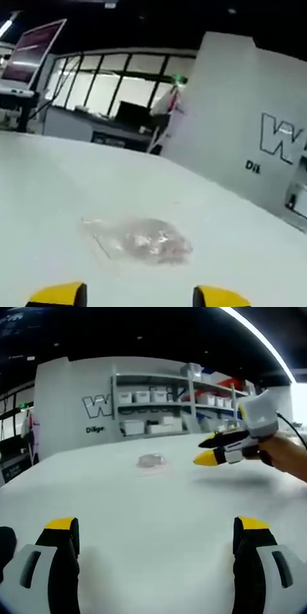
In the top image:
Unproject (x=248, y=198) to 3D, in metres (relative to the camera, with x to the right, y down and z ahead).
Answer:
(1.197, 0.522, 2.457)

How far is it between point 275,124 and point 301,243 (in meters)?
2.198

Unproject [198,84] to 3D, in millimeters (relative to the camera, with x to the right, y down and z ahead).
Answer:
(640, -989, 2871)

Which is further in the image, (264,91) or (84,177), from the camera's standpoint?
(264,91)

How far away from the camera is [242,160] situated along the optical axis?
2.550m

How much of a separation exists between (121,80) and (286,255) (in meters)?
4.583

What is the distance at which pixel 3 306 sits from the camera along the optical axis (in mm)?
89

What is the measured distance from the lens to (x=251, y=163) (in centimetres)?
249.6

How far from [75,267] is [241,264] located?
26.0cm

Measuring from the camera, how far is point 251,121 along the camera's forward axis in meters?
2.535

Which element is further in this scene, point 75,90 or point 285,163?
point 75,90

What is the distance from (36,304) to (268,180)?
273.6 cm

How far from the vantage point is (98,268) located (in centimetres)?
17.6

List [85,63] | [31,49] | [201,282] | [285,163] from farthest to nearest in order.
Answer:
[85,63] → [285,163] → [31,49] → [201,282]

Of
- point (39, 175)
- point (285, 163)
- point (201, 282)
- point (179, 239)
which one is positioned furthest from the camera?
point (285, 163)

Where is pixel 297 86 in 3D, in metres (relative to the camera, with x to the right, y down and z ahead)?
(1.882, -0.957, 2.240)

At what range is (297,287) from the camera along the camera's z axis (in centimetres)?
25.8

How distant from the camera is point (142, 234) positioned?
0.898 feet

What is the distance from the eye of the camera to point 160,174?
73.4cm

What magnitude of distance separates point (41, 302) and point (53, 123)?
2.915 m

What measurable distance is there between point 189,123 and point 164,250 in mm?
2730

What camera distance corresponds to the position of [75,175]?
407mm

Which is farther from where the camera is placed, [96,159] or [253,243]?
[96,159]
